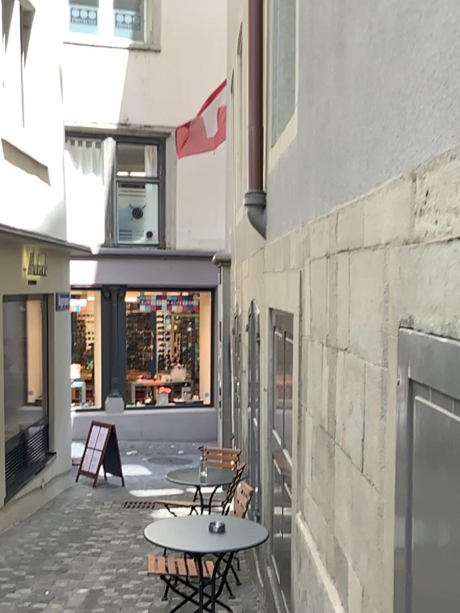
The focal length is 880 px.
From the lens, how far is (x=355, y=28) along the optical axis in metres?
2.46

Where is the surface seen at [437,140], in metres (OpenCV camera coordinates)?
(0.38, -0.31, 1.63)

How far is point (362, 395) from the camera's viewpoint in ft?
7.48

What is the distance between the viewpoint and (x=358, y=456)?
2.32 metres

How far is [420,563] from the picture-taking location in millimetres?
1692

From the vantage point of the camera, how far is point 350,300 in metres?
2.47

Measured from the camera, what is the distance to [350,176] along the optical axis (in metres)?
2.50

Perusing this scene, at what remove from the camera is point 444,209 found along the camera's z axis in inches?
61.2

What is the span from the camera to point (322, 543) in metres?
2.93

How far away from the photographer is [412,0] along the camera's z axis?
1.84m
